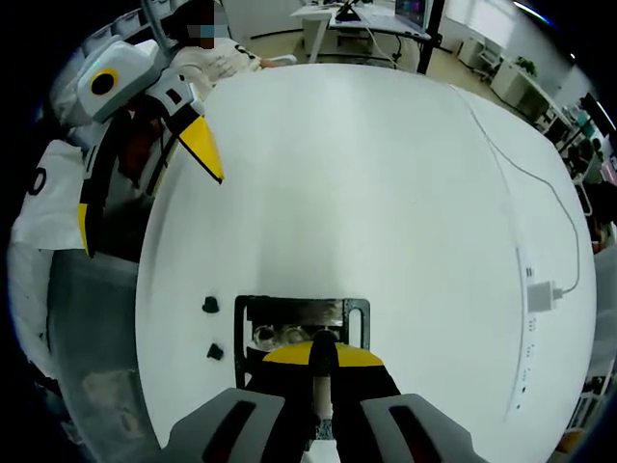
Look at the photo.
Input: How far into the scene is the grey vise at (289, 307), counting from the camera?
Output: 6.1 in
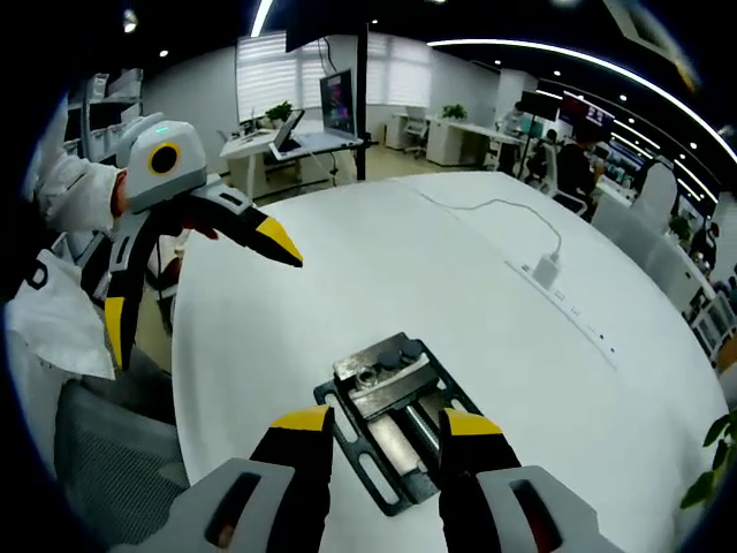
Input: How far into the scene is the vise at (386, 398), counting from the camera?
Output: 7.6 in
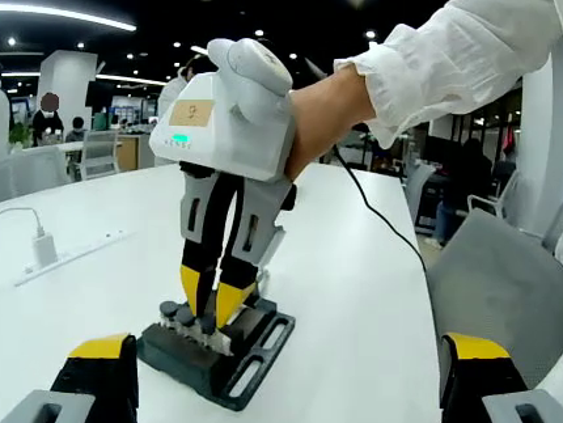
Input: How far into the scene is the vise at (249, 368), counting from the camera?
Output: 9.6 in
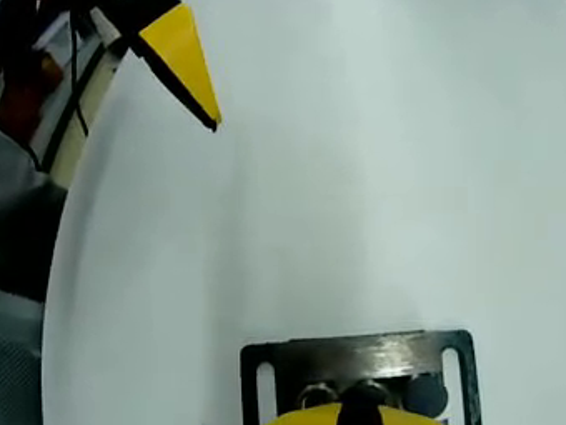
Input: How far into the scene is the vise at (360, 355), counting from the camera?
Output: 5.9 in
